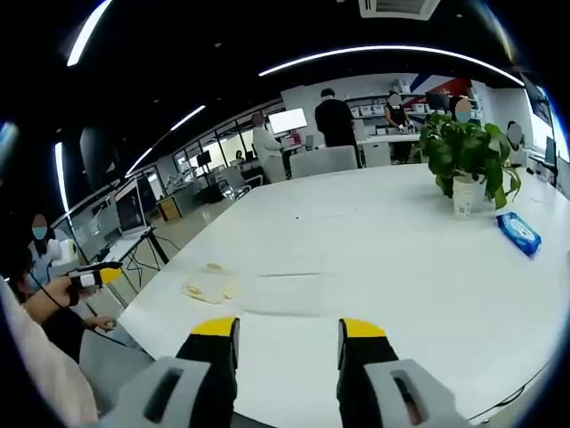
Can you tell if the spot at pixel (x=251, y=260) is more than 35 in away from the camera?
no
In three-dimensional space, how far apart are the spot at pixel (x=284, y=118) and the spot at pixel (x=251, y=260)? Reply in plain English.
The direct distance between the spot at pixel (x=284, y=118) and the spot at pixel (x=251, y=260) works out to 114.2 in.
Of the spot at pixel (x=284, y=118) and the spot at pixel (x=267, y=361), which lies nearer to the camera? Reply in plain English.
Checking the spot at pixel (x=284, y=118) against the spot at pixel (x=267, y=361), the one with less depth is the spot at pixel (x=267, y=361).
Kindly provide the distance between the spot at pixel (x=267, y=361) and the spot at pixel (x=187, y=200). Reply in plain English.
The Euclidean distance from the spot at pixel (x=267, y=361) to the spot at pixel (x=187, y=200) measures 195.3 in.
